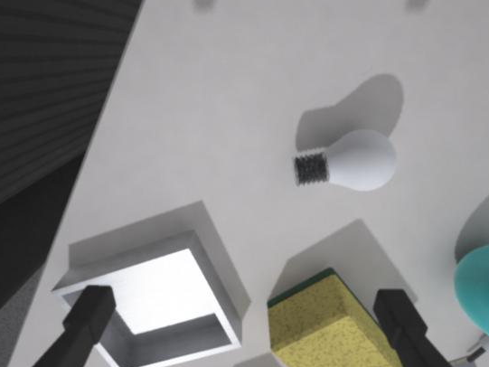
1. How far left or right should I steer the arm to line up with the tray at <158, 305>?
left by 0.063 metres
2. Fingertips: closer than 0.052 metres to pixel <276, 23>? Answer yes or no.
no
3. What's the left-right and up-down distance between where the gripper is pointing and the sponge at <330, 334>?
right by 0.051 metres / down by 0.081 metres
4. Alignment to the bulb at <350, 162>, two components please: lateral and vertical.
right by 0.052 metres / up by 0.025 metres
